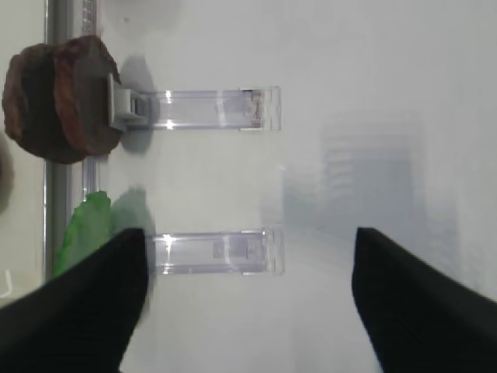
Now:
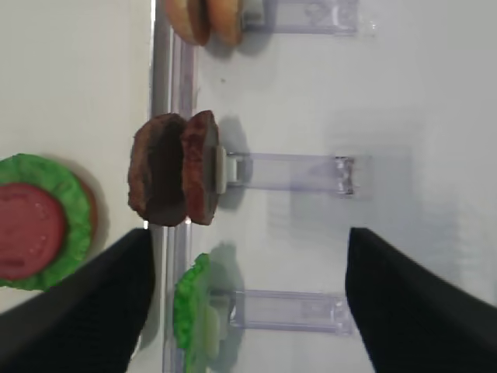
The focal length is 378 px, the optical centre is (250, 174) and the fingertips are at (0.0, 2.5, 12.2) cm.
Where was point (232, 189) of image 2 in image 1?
[140, 132]
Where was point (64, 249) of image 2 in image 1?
out of view
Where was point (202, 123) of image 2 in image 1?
[79, 42]
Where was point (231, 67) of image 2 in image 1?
[134, 5]
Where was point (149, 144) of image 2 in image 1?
[23, 66]
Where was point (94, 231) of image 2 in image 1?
out of view
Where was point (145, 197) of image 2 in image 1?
[20, 123]
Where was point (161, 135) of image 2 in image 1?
[41, 60]
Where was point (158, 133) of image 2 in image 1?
[38, 58]
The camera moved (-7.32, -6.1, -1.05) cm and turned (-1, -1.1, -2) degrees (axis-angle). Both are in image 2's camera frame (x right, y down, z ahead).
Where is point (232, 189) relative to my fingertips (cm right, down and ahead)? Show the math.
In image 1: (140, 132)
Lens distortion: small
Corrected for the turn = (140, 132) rotated by (1, 1.1, 2) degrees = (149, 122)
Shift in x = 149 − 232 = -83 px
Pixels from centre = 149 − 250 = -101 px
Depth = (focal length × move right − pixels from centre × move ahead) / shift = (378 × (-7.32) − (-101) × (-1.05)) / (-83) = (-2766.96 − 106.05) / (-83) = -2873.01 / (-83) = 34.6 cm
Right of the camera = (x − centre x) × depth / focal length = (232 − 250) × 34.6 / 378 = -1.6 cm
Down from the camera = (y − centre y) × depth / focal length = (189 − 174) × 34.6 / 378 = 1.4 cm
From the fingertips = (right, down, depth) − fingertips = (-1.6, 1.4, 34.6) − (0.0, 2.5, 12.2) = (-1.6, -1.1, 22.4) cm
Between the fingers? no
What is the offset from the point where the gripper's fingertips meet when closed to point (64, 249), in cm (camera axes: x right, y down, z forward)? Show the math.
In image 1: out of view, so can't triangulate
Depth ≈ 33.2 cm
Right of the camera = (x − centre x) × depth / focal length = (64 − 250) × 33.2 / 378 = -16.3 cm
Down from the camera = (y − centre y) × depth / focal length = (249 − 174) × 33.2 / 378 = 6.6 cm
From the fingertips = (right, down, depth) − fingertips = (-16.3, 6.6, 33.2) − (0.0, 2.5, 12.2) = (-16.3, 4.1, 21.0) cm
Between the fingers? no
